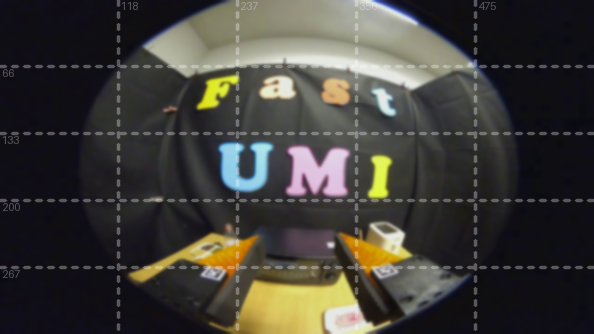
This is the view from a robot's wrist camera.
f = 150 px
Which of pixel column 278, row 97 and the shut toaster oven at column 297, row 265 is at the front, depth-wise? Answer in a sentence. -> Between pixel column 278, row 97 and the shut toaster oven at column 297, row 265, the lens is nearest to the shut toaster oven at column 297, row 265.
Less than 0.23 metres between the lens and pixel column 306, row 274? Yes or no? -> no
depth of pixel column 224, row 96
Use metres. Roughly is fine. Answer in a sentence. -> The camera sees pixel column 224, row 96 at a depth of 0.83 metres.
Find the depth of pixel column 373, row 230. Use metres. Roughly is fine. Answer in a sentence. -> Pixel column 373, row 230 appears at a camera distance of 0.65 metres.
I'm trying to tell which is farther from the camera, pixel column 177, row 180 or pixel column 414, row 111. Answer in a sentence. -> For pixel column 177, row 180 versus pixel column 414, row 111, the deeper object is pixel column 414, row 111.
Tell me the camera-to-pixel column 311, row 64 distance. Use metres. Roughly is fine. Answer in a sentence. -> Pixel column 311, row 64 sits 0.95 metres from the camera.
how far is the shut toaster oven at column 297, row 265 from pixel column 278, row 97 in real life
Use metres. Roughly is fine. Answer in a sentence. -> distance from pixel column 278, row 97 to the shut toaster oven at column 297, row 265 is roughly 1.02 metres
